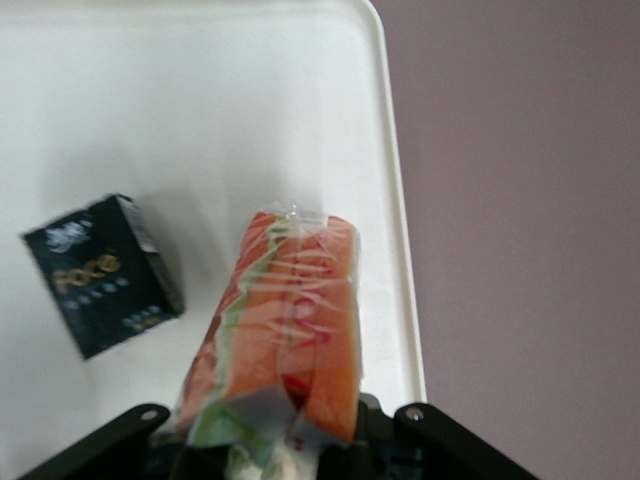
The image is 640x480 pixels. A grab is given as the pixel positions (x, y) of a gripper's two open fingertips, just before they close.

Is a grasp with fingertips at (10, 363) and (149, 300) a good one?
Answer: No

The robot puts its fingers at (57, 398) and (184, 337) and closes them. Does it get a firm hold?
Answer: No

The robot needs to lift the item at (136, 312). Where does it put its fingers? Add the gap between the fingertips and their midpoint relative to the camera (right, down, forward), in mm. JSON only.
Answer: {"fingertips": [[62, 350], [195, 259]], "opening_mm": 88, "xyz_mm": [-111, 36, 218]}

